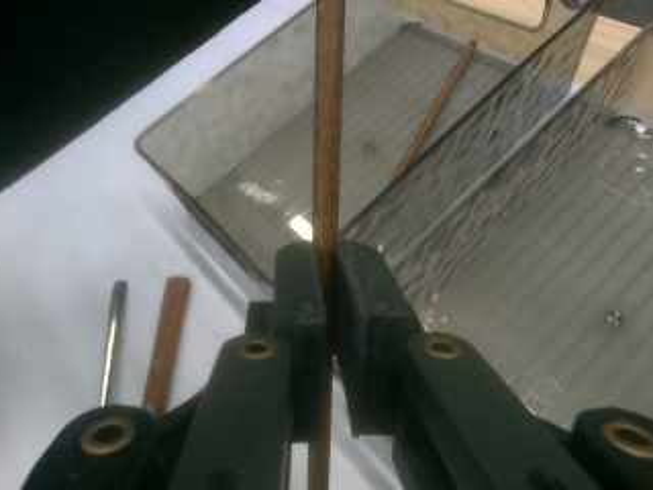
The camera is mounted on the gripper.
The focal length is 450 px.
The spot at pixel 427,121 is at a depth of 13.0 inches.
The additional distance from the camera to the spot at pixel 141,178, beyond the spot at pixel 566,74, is 2.5 inches.
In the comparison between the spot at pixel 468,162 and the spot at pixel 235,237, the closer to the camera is the spot at pixel 468,162.
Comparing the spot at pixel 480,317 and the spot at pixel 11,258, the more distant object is the spot at pixel 11,258.
